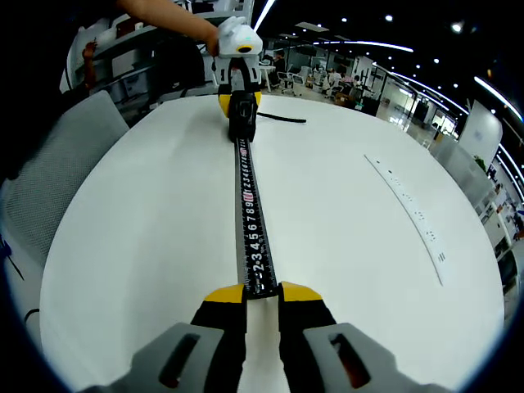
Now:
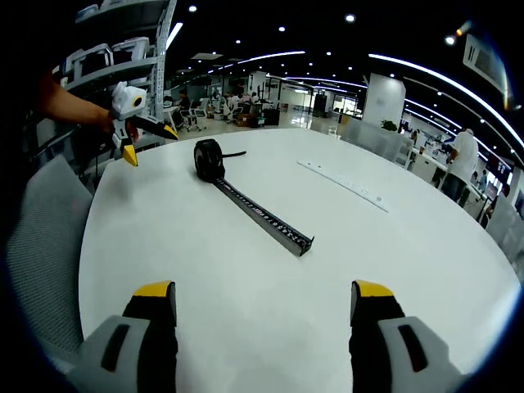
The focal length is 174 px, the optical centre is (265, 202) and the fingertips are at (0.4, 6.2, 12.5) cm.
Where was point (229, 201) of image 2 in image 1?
[233, 168]
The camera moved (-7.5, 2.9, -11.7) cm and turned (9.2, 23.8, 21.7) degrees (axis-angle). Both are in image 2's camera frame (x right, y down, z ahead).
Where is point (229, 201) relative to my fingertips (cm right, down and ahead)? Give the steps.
Same point in image 1: (233, 168)
Lens distortion: small
With the camera's turn undone = (233, 168) rotated by (-9.2, -23.8, -21.7) degrees = (142, 224)
Disparity in x = 142 − 229 = -87 px
Pixels from centre = 142 − 265 = -123 px
Depth = (focal length × move right − pixels from centre × move ahead) / disparity = (174 × (-7.5) − (-123) × (-11.7)) / (-87) = (-1305 − 1439.1) / (-87) = -2744.1 / (-87) = 31.5 cm
Right of the camera = (x − centre x) × depth / focal length = (229 − 265) × 31.5 / 174 = -6.5 cm
Down from the camera = (y − centre y) × depth / focal length = (201 − 202) × 31.5 / 174 = -0.2 cm
Offset = (right, down, depth) − fingertips = (-6.5, -0.2, 31.5) − (0.4, 6.2, 12.5) = (-6.9, -6.4, 19.0) cm
Would the fingertips close on that exact spot? no
